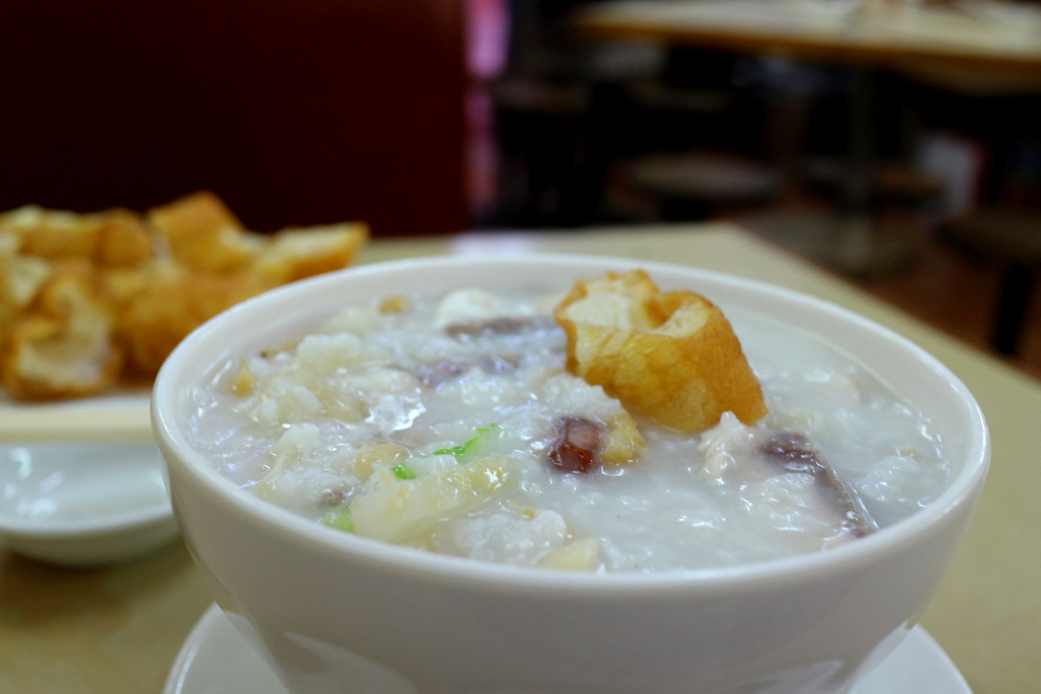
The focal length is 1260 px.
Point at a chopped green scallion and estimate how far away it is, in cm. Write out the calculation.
Location: (470, 444)
Opposite edges: (435, 454), (500, 427)
Size in the image = √((500 − 435)² + (454 − 427)²) = 70 px
Actual size ≈ 1.5 cm
Distance = focal length × actual size ÷ size in the image = 1260 × 1.5 ÷ 70 = 27.0 cm
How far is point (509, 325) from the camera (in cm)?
35.3
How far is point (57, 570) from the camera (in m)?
0.352
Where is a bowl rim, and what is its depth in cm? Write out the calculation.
Location: (564, 577)
Opposite edges: (158, 440), (976, 490)
Size in the image = √((976 − 158)² + (490 − 440)²) = 820 px
Actual size ≈ 14.6 cm
Distance = focal length × actual size ÷ size in the image = 1260 × 14.6 ÷ 820 = 22.4 cm
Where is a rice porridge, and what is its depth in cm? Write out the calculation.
Location: (557, 440)
Opposite edges: (193, 409), (947, 477)
Size in the image = √((947 − 193)² + (477 − 409)²) = 757 px
Actual size ≈ 16.9 cm
Distance = focal length × actual size ÷ size in the image = 1260 × 16.9 ÷ 757 = 28.1 cm
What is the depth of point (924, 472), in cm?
27.7
